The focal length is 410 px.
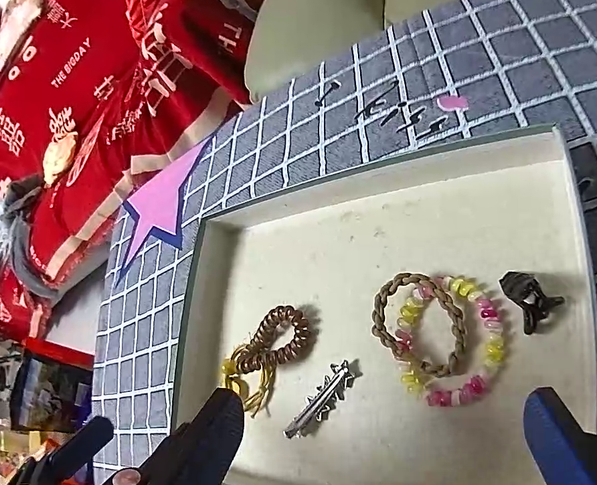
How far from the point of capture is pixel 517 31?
0.260 meters

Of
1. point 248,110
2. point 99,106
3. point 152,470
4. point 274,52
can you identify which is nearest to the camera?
point 152,470

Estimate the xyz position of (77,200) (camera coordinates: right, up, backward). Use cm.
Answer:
(-76.1, 15.8, -126.0)

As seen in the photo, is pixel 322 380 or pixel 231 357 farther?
pixel 231 357

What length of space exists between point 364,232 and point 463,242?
71mm

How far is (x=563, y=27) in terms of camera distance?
0.773 ft

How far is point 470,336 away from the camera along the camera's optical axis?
202mm

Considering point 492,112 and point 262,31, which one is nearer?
point 492,112

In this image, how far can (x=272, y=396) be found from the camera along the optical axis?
0.908 feet

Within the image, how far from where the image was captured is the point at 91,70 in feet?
4.565

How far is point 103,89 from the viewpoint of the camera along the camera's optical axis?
1434mm

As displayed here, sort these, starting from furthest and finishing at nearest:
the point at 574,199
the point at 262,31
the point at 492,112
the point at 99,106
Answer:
the point at 99,106, the point at 262,31, the point at 492,112, the point at 574,199

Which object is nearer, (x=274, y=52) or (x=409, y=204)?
(x=409, y=204)

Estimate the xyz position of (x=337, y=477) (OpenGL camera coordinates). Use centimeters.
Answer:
(1.9, -14.3, -22.3)

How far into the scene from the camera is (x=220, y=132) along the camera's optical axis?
0.474m

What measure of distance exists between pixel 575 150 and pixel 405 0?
1.503 feet

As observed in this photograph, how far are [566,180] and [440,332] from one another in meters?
0.117

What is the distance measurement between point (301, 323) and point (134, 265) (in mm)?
312

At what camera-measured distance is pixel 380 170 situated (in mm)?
257

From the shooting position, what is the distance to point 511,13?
27.0 centimetres

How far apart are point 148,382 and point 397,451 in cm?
28.8

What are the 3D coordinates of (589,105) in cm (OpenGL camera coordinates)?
(17.9, 9.5, -20.5)

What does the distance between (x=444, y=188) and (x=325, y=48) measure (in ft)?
1.265
